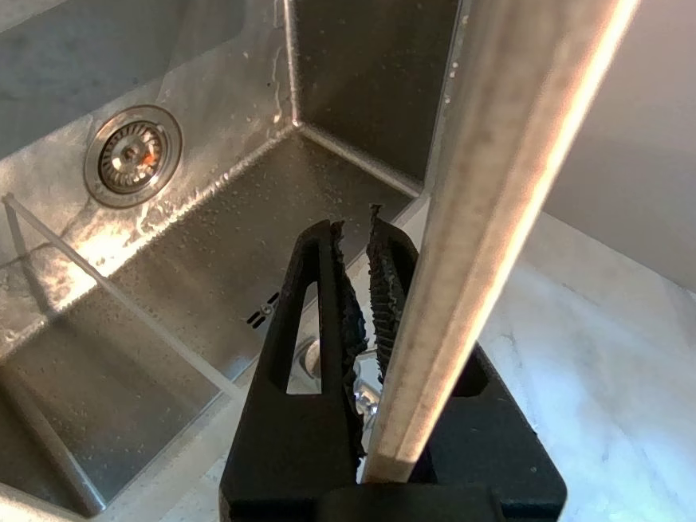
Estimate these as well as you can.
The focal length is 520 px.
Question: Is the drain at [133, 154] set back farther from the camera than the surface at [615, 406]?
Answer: No

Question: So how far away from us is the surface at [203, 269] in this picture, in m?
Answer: Around 0.575 metres

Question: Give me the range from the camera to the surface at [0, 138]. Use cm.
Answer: Around 38.9 centimetres

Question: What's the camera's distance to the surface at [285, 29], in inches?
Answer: Around 23.1 inches

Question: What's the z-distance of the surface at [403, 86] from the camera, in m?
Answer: Around 0.564 metres

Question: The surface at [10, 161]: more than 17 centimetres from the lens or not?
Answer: Yes

